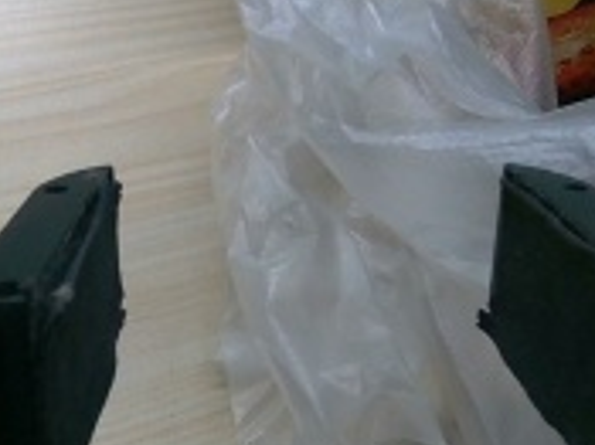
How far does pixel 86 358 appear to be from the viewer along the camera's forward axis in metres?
0.084

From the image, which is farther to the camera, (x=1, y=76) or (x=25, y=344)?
(x=1, y=76)

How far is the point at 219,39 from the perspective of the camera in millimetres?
266

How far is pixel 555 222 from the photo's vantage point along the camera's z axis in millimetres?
87

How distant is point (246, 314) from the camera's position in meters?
0.170

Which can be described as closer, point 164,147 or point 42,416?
point 42,416

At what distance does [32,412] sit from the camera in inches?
2.76

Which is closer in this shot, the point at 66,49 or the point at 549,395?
the point at 549,395

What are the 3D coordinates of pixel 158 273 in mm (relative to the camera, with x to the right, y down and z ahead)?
(-38, 14, 199)

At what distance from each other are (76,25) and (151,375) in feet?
0.447

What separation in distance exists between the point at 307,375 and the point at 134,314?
56mm

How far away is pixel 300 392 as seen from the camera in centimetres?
15.5

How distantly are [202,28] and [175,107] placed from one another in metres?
0.045

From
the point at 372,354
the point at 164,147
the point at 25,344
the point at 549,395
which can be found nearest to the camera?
the point at 25,344

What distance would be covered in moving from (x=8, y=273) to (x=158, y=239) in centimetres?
13.4

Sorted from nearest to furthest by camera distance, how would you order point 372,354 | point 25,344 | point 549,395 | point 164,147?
point 25,344
point 549,395
point 372,354
point 164,147

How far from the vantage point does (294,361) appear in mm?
158

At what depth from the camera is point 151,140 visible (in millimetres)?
228

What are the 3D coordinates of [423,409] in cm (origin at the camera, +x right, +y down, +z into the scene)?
(2.4, 3.5, 14.6)

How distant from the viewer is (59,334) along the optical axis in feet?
0.240

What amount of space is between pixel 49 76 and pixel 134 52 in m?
0.032

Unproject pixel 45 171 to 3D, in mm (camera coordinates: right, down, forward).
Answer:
(-74, -15, 211)
